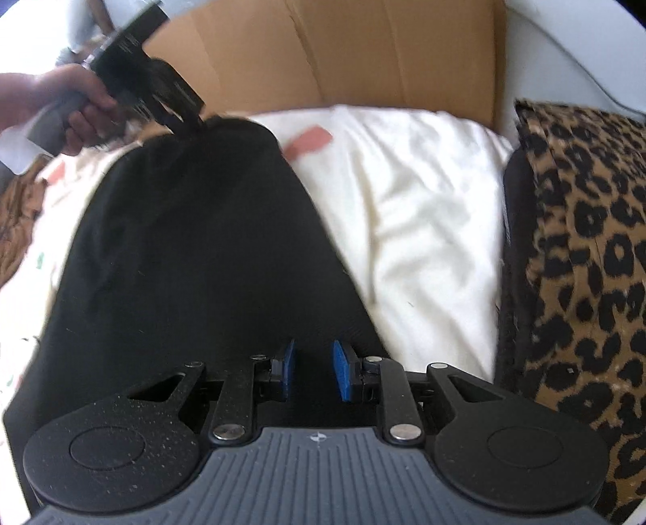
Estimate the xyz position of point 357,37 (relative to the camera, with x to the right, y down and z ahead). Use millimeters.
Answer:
(42, -268, 262)

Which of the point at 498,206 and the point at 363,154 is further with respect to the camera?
the point at 363,154

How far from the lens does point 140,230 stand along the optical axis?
25.7 cm

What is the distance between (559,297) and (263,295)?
0.172 meters

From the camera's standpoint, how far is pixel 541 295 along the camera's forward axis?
0.111 metres

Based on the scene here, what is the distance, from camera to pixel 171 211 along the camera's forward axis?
26.0cm

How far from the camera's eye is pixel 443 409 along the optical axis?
70 mm

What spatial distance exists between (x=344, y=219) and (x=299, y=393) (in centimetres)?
13.3

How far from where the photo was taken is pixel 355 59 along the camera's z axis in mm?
293

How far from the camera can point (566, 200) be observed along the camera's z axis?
11.5 cm

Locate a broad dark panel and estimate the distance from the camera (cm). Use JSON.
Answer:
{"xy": [194, 250], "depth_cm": 23.2}

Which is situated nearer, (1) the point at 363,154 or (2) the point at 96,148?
(1) the point at 363,154

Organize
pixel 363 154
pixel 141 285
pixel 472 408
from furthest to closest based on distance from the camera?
pixel 363 154 > pixel 141 285 > pixel 472 408

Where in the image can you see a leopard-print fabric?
(586, 263)

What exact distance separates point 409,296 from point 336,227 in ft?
0.253

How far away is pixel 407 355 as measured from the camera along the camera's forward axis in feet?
0.527

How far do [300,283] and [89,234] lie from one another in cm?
26.6

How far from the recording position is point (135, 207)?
0.899ft

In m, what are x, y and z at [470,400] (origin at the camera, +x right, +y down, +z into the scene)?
(0.043, 0.036, 0.074)
